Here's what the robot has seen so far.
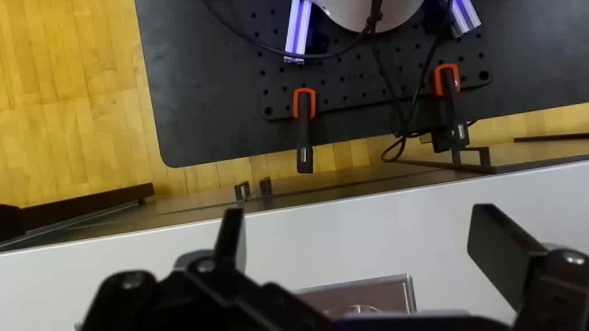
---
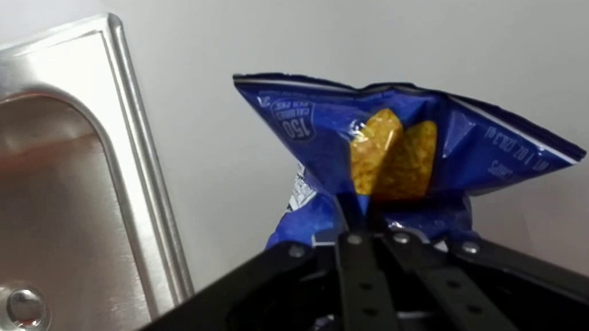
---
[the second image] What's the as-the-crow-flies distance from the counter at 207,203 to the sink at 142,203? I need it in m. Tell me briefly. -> Close to 0.043m.
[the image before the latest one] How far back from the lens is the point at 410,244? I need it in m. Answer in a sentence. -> I'd say 0.571m.
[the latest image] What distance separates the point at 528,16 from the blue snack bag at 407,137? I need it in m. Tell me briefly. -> Roughly 0.143m in a straight line.
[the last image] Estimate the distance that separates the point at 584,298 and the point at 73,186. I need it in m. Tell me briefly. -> Approximately 0.279m.
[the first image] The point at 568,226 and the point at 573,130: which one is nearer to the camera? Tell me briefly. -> Going with the point at 568,226.
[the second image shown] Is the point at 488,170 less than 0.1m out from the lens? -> no
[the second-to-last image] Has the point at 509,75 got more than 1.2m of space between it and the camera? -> no
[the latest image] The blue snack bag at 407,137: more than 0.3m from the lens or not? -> no
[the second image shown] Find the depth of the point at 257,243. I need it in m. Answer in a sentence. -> The point at 257,243 sits about 0.266m away.
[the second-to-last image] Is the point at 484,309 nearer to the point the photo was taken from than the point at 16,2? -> yes
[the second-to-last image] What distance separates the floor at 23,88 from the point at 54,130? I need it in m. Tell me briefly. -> Roughly 0.187m.
